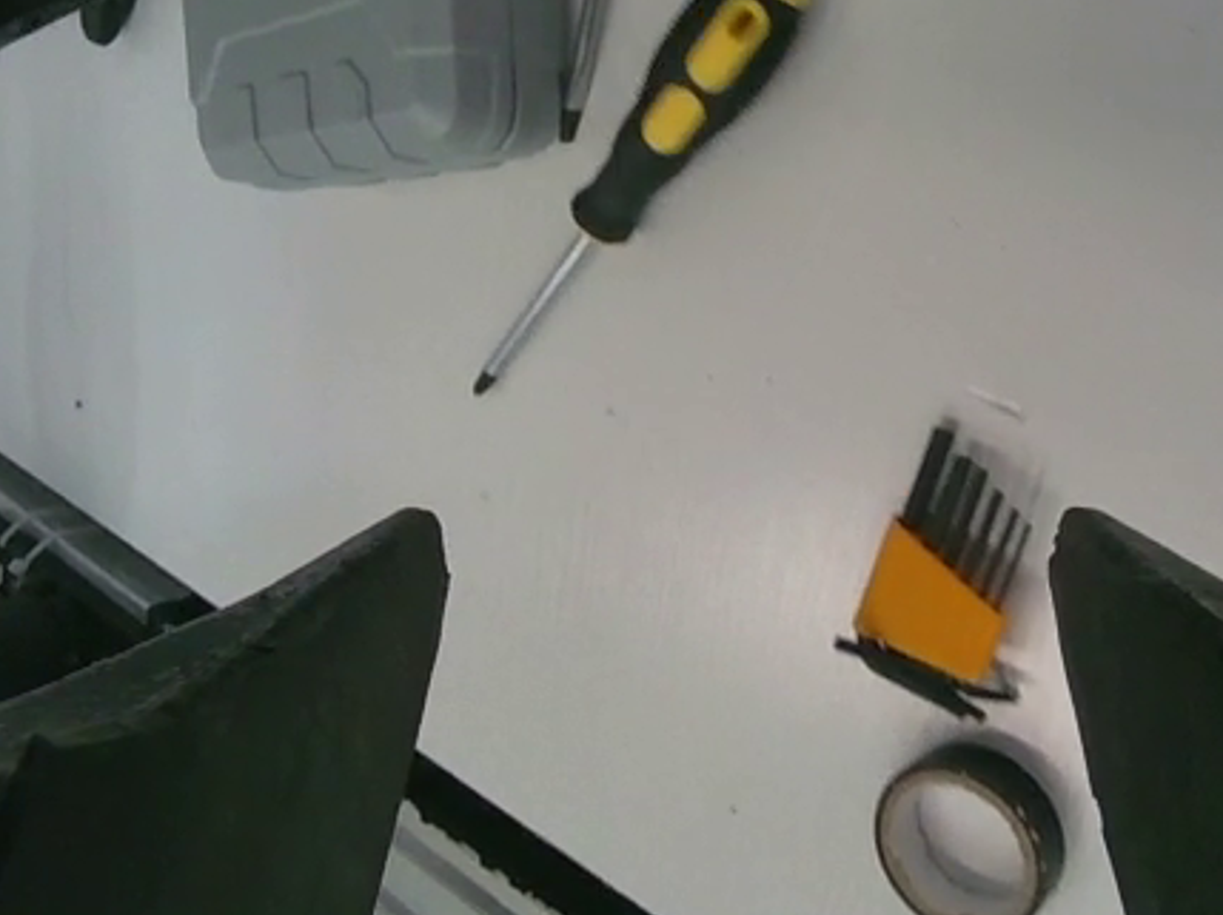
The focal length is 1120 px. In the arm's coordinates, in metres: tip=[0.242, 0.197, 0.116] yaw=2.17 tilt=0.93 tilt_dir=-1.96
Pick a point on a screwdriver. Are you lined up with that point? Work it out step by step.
Screwdriver: pixel (734, 32)
Going straight down, the gripper lands at: (1049, 419)
Error right in the picture: about -0.069 m
Error up in the picture: about 0.082 m
Picture right, in the arm's axes = (cos(yaw), sin(yaw)) = (cos(2.17), sin(2.17)) = (-0.564, 0.826)
Picture up, in the arm's axes = (-sin(yaw), cos(yaw)) = (-0.826, -0.564)
Move = error right * picture right + error up * picture up = -0.069 * (-0.564, 0.826) + 0.082 * (-0.826, -0.564) = (-0.029, -0.103) m
Goal = tip + move = (0.242, 0.197) + (-0.029, -0.103) = (0.213, 0.094) m
Distance to move = sqrt((-0.029)^2 + (-0.103)^2) = 0.107 m
Lined up (within 0.02 m)? 0.107 >= 0.02, so no
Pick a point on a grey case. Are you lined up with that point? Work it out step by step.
Grey case: pixel (380, 21)
Going straight down, the gripper lands at: (1049, 419)
Error right in the picture: about -0.157 m
Error up in the picture: about 0.090 m
Picture right, in the arm's axes = (cos(yaw), sin(yaw)) = (cos(2.17), sin(2.17)) = (-0.564, 0.826)
Picture up, in the arm's axes = (-sin(yaw), cos(yaw)) = (-0.826, -0.564)
Move = error right * picture right + error up * picture up = -0.157 * (-0.564, 0.826) + 0.090 * (-0.826, -0.564) = (0.014, -0.180) m
Goal = tip + move = (0.242, 0.197) + (0.014, -0.180) = (0.256, 0.017) m
Distance to move = sqrt(0.014^2 + (-0.180)^2) = 0.181 m
Lined up (within 0.02 m)? 0.181 >= 0.02, so no
